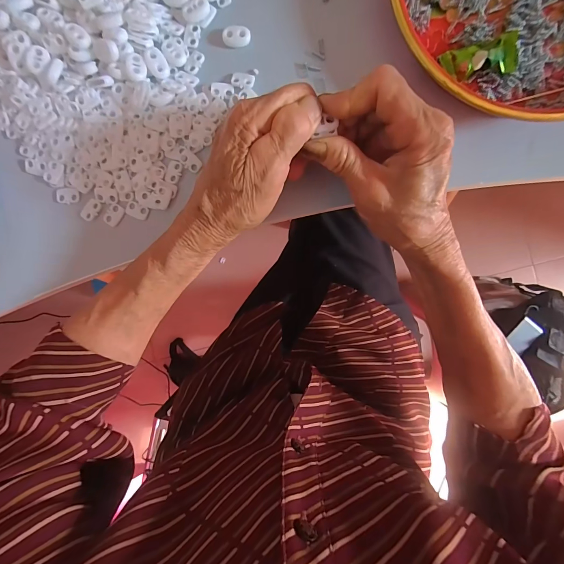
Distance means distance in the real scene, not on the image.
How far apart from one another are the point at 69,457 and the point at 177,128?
252 millimetres

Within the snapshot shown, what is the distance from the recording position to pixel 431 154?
0.586ft

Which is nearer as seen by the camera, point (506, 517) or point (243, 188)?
point (243, 188)

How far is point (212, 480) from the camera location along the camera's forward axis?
232mm

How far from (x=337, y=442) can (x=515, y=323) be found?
20.12 inches

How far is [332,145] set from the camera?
7.49 inches

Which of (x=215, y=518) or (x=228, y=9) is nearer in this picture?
(x=215, y=518)

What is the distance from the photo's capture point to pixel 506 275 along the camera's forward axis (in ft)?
3.101

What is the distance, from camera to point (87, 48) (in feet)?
0.770

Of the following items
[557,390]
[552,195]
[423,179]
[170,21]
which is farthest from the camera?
[552,195]

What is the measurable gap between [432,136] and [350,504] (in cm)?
24.4

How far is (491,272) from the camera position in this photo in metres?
0.952

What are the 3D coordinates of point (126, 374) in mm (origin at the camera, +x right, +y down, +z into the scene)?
(-128, 76, 251)

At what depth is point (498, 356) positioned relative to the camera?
0.238 metres

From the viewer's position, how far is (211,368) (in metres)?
0.363

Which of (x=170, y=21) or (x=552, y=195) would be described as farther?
(x=552, y=195)

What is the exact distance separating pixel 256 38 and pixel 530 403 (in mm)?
364

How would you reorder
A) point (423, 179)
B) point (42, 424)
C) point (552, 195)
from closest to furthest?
point (423, 179), point (42, 424), point (552, 195)

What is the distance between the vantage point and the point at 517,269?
3.097 feet

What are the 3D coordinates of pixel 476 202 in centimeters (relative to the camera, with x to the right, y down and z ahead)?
(55.8, -22.9, 88.0)

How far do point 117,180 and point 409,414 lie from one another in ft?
1.302

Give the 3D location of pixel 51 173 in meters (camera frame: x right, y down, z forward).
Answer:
(-0.187, -0.088, 0.249)

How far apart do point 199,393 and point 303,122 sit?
0.979 feet
